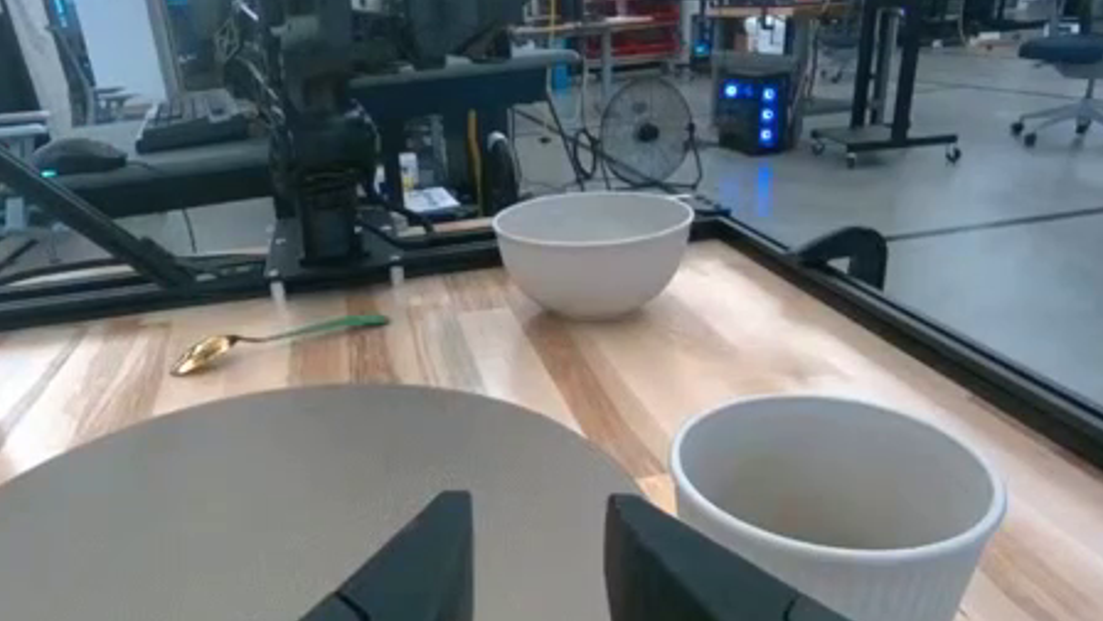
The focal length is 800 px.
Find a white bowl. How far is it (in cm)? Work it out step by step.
Location: (592, 252)
Edge pixels: (501, 255), (683, 255)
Apparent span = 683 - 501 = 182 px
True span ≈ 13.5 cm
Distance from the camera = focal length × true span / apparent span = 800 × 13.5 / 182 = 59.3 cm
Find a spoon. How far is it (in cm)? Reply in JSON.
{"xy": [279, 333], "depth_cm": 63.8}
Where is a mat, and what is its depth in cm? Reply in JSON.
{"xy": [168, 555], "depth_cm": 38.5}
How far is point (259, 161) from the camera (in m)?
1.06
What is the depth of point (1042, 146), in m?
4.17
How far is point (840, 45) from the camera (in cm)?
460.6
